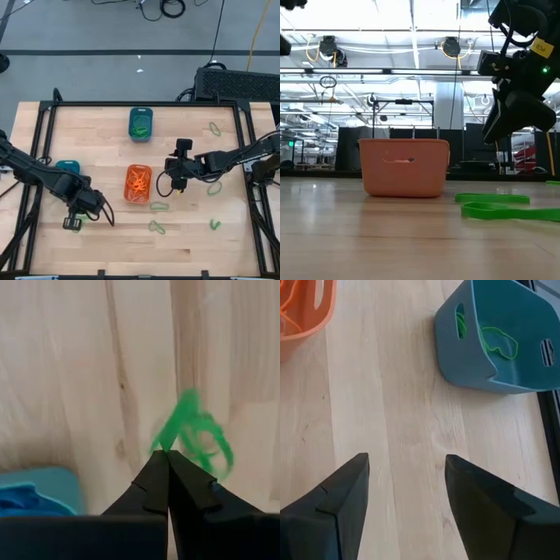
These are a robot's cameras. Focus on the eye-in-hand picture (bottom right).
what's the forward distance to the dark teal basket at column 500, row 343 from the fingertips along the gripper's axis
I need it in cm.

23.3 centimeters ahead.

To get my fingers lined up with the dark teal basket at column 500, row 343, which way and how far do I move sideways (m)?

0.133 meters to the right, roughly.

